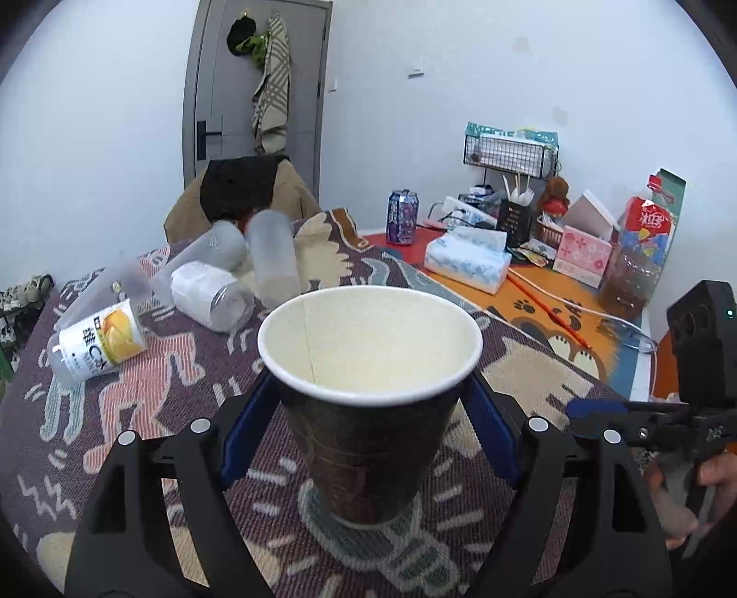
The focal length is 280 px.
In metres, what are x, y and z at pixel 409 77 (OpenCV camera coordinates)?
(0.186, -0.975, 0.984)

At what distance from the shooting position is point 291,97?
55.60 inches

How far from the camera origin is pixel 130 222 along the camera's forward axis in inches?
45.96

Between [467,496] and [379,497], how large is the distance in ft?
0.34

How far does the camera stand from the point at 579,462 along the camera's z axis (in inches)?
2.22

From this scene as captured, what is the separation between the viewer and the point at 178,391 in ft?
0.72

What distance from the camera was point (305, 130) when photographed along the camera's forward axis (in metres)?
1.59

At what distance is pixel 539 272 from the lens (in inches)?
22.04

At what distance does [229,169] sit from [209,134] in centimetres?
73.4

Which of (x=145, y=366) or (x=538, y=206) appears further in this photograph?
(x=538, y=206)

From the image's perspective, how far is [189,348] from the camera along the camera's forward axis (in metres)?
0.27

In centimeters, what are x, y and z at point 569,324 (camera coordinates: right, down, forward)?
(33.4, 4.8, 38.3)

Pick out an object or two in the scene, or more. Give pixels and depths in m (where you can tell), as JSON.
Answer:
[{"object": "drink can", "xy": [402, 216], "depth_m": 0.579}, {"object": "patterned cloth", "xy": [152, 396], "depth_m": 0.204}, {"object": "tissue pack", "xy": [468, 260], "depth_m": 0.448}, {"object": "orange mat", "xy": [544, 299], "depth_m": 0.449}, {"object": "dark paper cup", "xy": [369, 423], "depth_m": 0.079}, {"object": "large bottle", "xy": [636, 258]}]

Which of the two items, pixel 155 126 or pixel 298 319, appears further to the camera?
pixel 155 126

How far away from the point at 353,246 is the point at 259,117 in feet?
4.31

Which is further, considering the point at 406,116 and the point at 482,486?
the point at 406,116

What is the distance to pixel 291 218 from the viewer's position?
871 mm

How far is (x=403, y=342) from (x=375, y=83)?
4.920ft
